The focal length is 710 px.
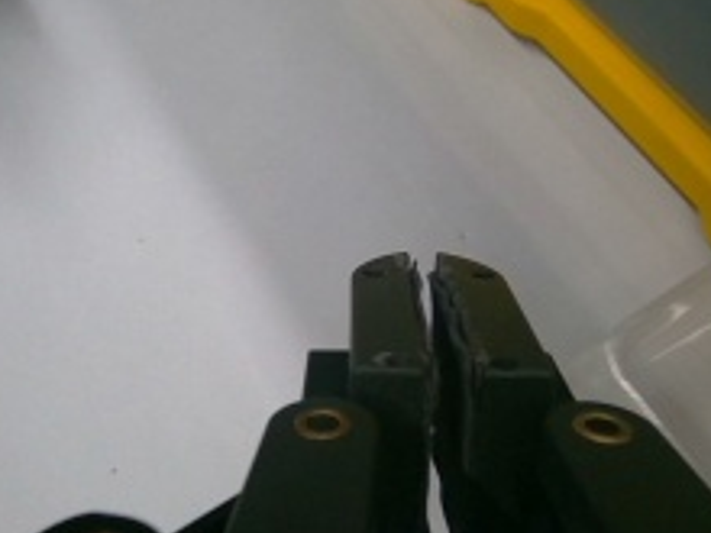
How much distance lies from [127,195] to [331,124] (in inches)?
2.90

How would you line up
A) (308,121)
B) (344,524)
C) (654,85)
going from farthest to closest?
(308,121) > (654,85) > (344,524)

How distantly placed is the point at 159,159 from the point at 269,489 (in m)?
0.199

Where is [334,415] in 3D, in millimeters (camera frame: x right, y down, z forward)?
(-2, 15, 72)

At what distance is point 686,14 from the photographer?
182 mm

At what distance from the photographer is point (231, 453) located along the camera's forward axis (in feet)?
0.675

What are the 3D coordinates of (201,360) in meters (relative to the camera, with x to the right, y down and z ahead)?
(-0.047, 0.029, 0.216)

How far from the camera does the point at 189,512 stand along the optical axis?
201 millimetres

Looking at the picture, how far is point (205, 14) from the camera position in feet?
0.863

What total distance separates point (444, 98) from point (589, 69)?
48mm

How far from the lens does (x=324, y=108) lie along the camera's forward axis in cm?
24.4

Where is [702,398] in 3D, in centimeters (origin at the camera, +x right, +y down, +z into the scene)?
(9.9, 3.8, 20.1)

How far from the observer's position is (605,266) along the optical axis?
216 mm

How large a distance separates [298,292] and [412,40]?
0.101m

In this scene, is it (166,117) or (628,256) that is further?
(166,117)

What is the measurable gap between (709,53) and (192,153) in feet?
0.530

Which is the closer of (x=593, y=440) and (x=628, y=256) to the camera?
(x=593, y=440)

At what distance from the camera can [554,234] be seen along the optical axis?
0.221 meters

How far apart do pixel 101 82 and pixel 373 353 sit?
0.216m

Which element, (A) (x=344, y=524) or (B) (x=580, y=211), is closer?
(A) (x=344, y=524)

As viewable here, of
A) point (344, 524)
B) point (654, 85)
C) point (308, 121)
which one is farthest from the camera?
point (308, 121)

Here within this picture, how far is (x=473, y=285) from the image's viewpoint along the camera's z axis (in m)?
0.093

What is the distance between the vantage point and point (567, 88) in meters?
0.239
